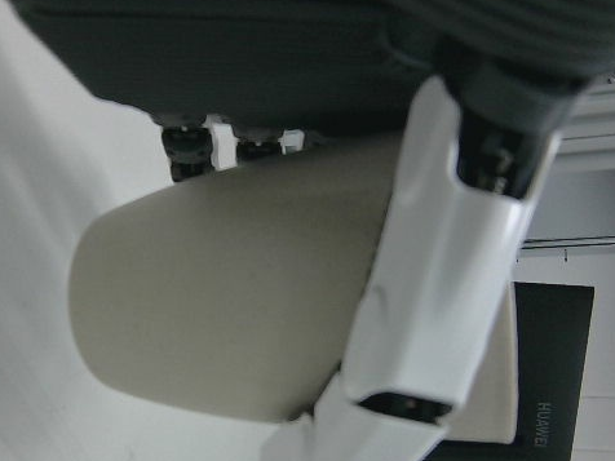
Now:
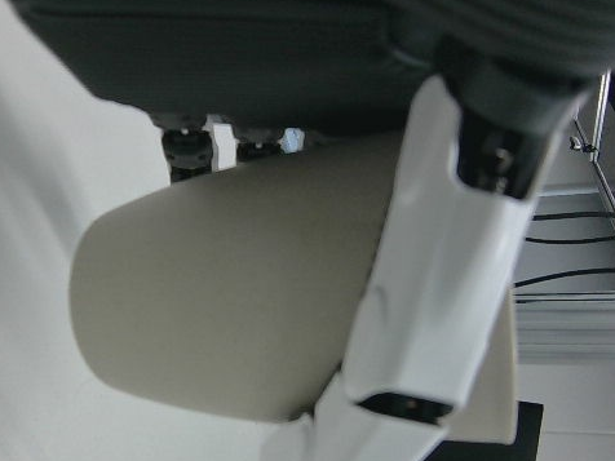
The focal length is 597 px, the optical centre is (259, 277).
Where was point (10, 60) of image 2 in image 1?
out of view
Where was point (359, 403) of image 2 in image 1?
on the gripper
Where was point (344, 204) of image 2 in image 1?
moved
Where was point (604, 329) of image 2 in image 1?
out of view
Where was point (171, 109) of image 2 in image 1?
on the gripper
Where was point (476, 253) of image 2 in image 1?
moved
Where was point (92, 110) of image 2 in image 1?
out of view
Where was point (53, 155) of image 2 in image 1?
out of view
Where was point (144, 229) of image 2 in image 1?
moved
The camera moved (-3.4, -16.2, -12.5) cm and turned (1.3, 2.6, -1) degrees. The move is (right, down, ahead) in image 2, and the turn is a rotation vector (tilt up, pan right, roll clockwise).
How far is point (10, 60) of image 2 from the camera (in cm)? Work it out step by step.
Same point in image 1: out of view, so can't triangulate
Depth ≈ 26.6 cm
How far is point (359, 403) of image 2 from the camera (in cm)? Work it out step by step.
Same point in image 1: it moves with the camera, so can't triangulate
Depth ≈ 9.8 cm
